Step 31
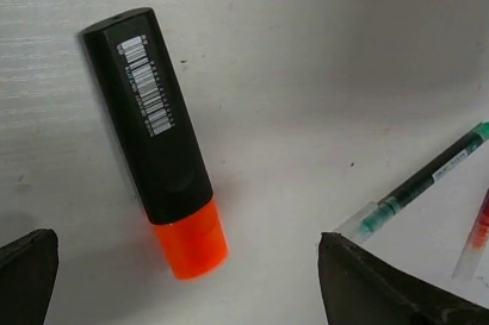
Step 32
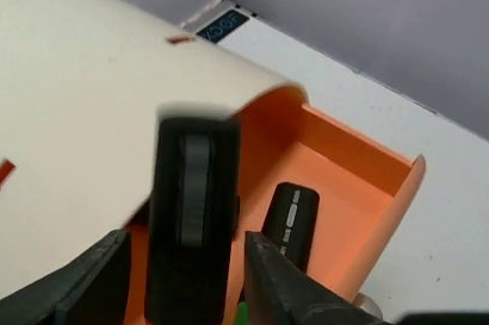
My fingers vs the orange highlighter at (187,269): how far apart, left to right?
Maybe 0.1 cm right.

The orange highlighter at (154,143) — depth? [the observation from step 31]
Close to 15.9 cm.

